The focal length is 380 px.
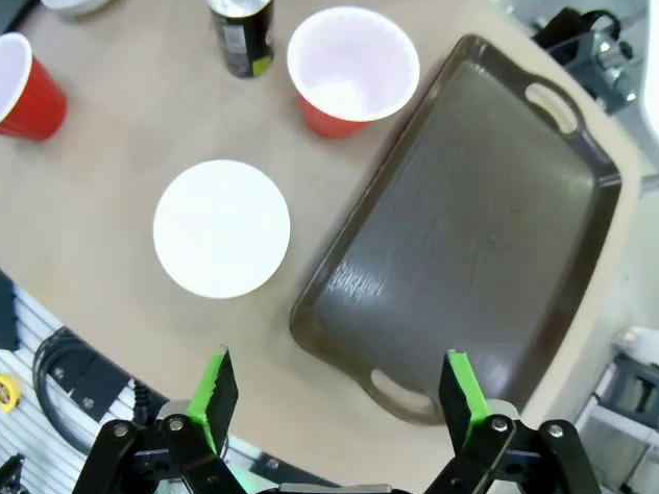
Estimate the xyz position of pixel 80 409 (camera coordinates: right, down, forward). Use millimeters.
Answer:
(-370, 237, 439)

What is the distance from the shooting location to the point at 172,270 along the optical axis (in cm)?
29.0

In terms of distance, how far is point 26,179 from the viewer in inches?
12.25

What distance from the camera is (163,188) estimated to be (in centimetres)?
33.5

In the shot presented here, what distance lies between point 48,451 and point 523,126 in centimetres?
84.7

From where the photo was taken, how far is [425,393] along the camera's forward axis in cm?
37.0

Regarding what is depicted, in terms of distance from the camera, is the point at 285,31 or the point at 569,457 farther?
the point at 285,31

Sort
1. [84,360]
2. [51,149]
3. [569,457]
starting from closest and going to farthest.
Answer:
1. [569,457]
2. [51,149]
3. [84,360]

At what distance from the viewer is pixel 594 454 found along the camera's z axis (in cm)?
145.5

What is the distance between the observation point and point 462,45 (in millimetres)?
355

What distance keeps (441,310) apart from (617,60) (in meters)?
1.37

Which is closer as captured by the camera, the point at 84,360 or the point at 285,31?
the point at 285,31

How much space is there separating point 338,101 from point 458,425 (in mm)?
317

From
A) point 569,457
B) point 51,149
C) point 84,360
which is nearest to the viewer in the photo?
point 569,457

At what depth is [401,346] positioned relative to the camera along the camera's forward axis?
366 millimetres

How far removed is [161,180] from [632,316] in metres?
2.12

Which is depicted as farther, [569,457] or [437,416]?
[437,416]

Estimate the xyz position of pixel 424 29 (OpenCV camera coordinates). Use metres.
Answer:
(0.107, -0.247, 0.371)

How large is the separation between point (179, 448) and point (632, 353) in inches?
82.95

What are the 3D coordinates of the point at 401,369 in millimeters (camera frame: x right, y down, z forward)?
(74, 124, 366)

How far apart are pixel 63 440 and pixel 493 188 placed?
71.4cm

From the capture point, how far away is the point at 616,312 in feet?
4.83

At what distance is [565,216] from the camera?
395 mm
